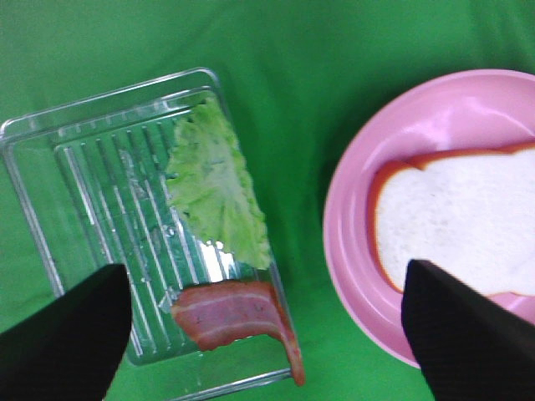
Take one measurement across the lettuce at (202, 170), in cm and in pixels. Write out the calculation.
Physical span: about 10.3 cm
Endpoints: (184, 116), (231, 252)
Apparent span = sqrt((231 - 184)^2 + (252 - 116)^2) = 144 px
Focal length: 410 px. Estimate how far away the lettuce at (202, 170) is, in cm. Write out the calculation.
Depth = focal length * physical span / apparent span = 410 * 10.3 / 144 = 29.3 cm
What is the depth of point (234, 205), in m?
0.288
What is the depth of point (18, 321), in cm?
30.7
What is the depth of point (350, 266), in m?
0.295
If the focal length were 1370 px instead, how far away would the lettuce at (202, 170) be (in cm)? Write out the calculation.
Depth = focal length * physical span / apparent span = 1370 * 10.3 / 144 = 98.0 cm
